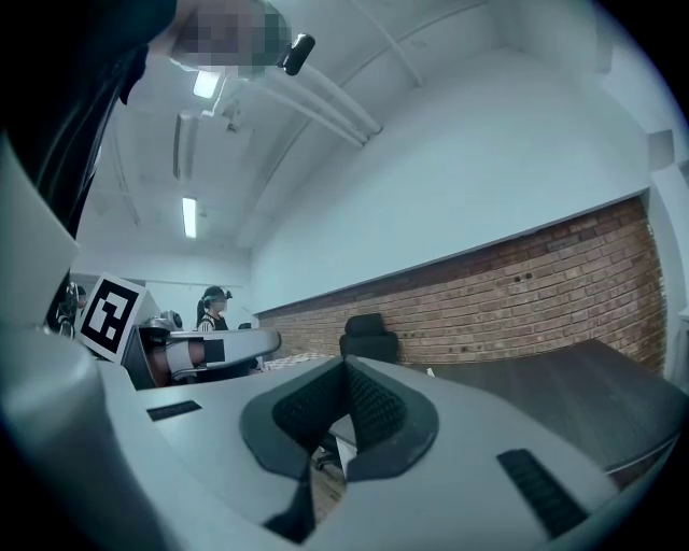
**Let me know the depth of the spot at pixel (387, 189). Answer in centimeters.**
112.3 cm

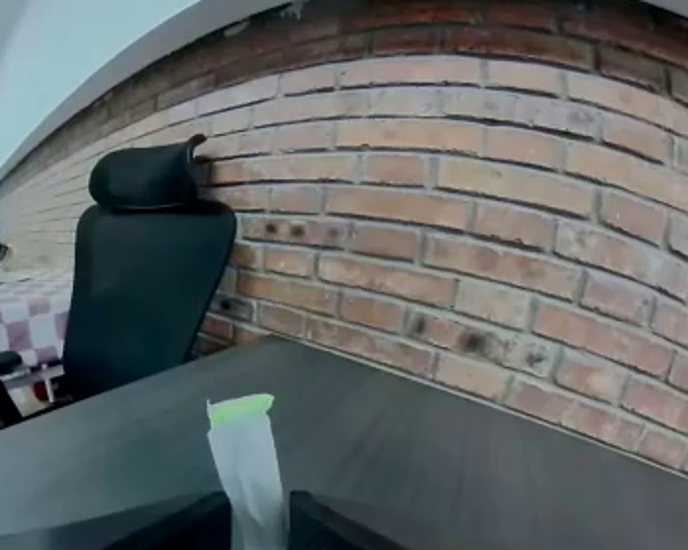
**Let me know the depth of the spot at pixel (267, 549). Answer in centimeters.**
7.7 cm

